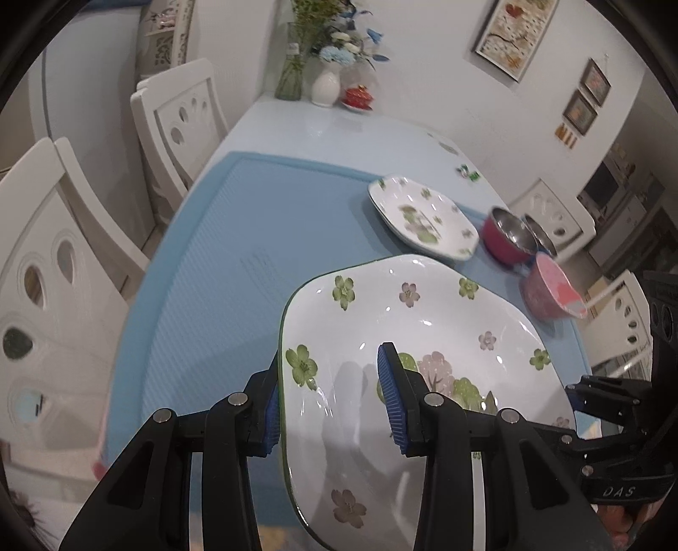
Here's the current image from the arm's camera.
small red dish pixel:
x=358, y=96
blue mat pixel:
x=237, y=237
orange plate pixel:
No orange plate in view
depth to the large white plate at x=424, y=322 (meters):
0.163
